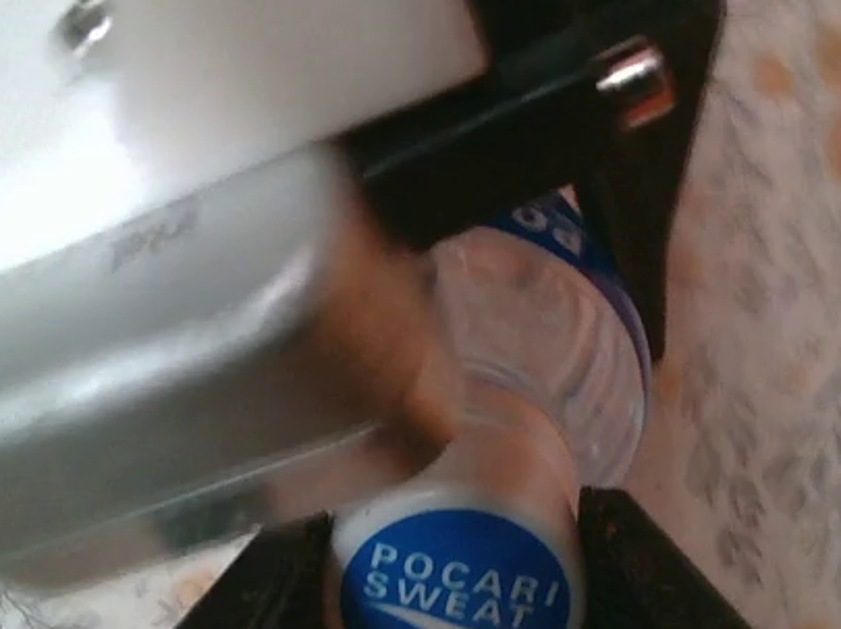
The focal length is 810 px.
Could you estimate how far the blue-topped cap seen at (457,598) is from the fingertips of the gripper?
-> 0.016 meters
